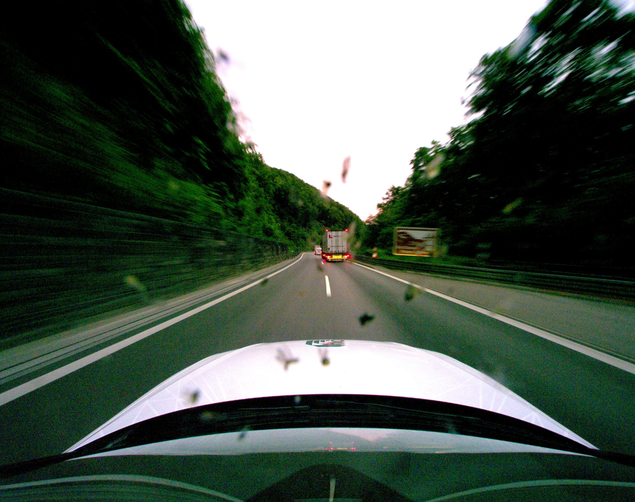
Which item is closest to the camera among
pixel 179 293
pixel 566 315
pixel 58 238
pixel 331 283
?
pixel 58 238

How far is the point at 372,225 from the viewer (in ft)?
138

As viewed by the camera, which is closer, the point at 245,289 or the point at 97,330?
the point at 97,330

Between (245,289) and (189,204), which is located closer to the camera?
(245,289)

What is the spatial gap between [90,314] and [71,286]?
0.72 metres

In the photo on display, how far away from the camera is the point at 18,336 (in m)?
3.84

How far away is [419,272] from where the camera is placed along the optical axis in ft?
57.3

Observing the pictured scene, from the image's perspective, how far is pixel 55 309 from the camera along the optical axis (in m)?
4.38

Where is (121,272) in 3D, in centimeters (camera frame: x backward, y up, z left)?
(-586, -55, 495)

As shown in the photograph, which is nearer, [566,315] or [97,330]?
[97,330]

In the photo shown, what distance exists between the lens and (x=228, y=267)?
12.4 m

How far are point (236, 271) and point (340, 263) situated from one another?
1499 cm

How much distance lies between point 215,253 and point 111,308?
5.56m

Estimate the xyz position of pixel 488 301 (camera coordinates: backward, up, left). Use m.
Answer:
(-7.09, -1.52, -4.96)

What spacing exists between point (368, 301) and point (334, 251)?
21.4m

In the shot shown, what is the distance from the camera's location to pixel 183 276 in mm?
8379

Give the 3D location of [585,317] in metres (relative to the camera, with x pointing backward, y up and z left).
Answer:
(-5.74, -1.60, -6.36)

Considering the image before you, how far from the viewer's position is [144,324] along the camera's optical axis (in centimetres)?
534

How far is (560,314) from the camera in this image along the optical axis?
583 centimetres

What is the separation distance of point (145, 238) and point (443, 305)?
27.5 feet

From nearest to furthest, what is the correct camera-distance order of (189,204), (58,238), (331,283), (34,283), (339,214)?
(34,283) < (58,238) < (331,283) < (189,204) < (339,214)

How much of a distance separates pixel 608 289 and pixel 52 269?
15.8m

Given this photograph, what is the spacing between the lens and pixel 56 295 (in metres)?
4.43
